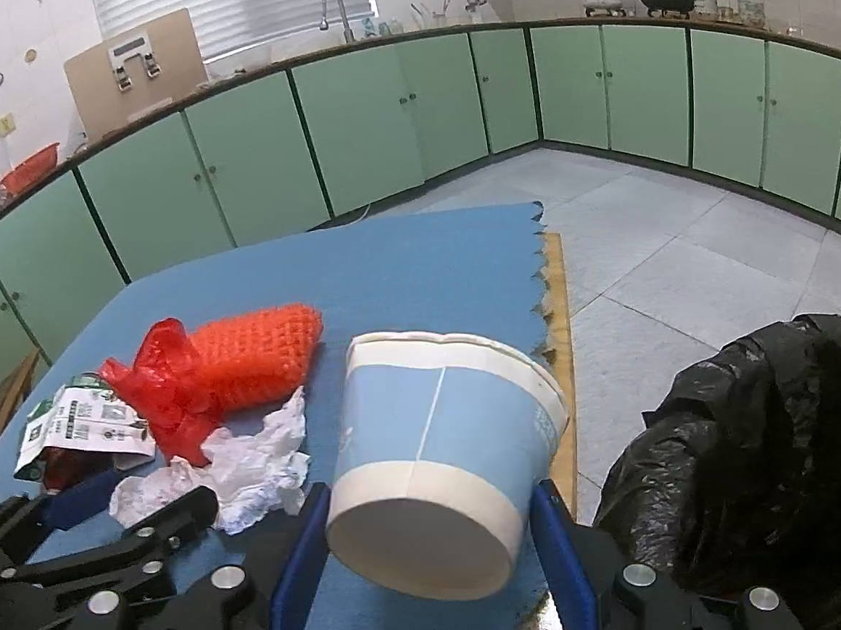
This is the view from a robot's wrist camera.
Question: Would the white cloth seen at (257, 475) be cut away before the middle if you cropped the photo bit by bit from its left side?
[A] no [B] yes
Answer: B

Question: Which side of the frame, right or left, holds the white cloth seen at (257, 475)?
[A] left [B] right
Answer: A

